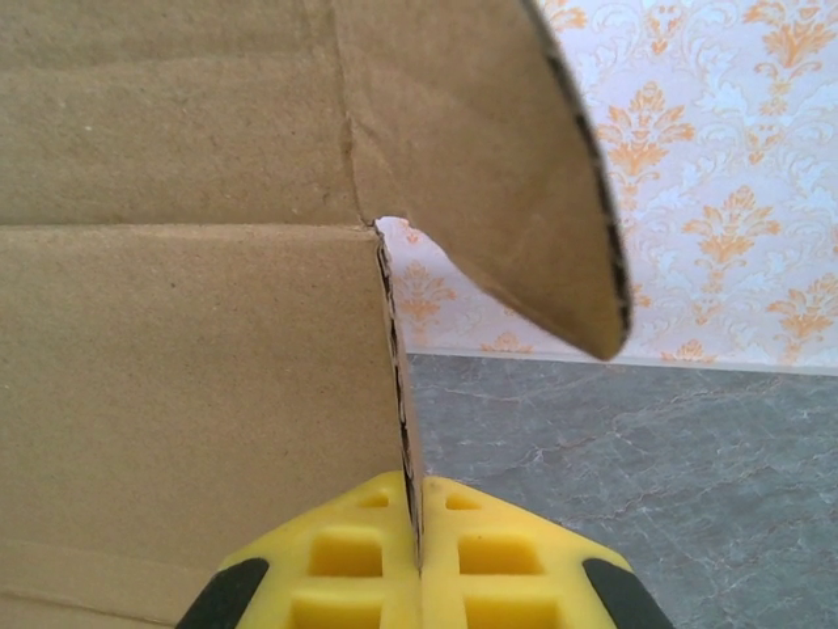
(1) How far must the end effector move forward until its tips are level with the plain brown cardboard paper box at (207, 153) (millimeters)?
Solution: It's 11 millimeters.
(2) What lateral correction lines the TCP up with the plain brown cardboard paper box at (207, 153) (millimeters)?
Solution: About 33 millimeters to the left.
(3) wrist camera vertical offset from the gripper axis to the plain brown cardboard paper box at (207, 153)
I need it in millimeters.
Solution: Just 60 millimeters up.
